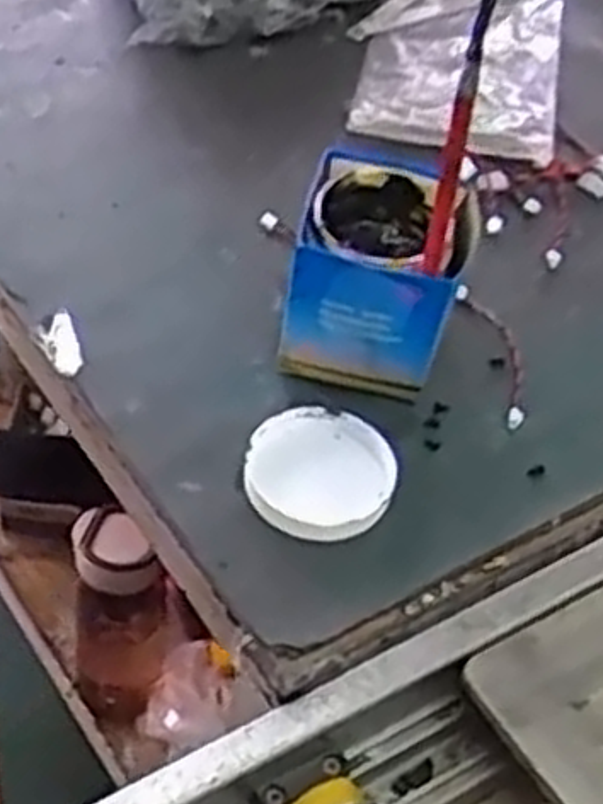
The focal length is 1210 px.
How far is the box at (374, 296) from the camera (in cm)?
73.9
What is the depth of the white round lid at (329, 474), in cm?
70.4
